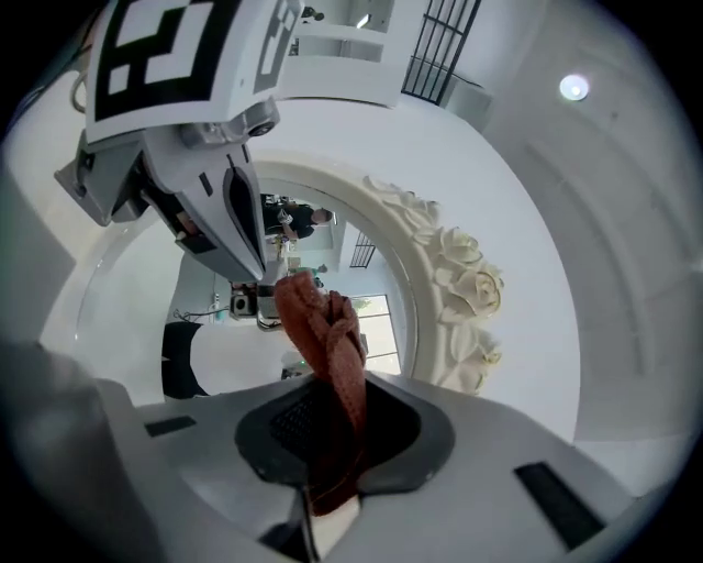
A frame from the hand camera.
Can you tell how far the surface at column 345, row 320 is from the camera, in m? I'd say 0.099 meters.
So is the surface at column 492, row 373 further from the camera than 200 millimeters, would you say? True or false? False
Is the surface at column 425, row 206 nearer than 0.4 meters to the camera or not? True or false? True
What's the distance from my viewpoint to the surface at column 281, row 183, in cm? Roughly 22.9 centimeters.
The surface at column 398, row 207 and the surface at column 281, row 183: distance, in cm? Just about 18.6 centimeters.
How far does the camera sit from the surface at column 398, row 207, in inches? Estimated at 7.1 inches.
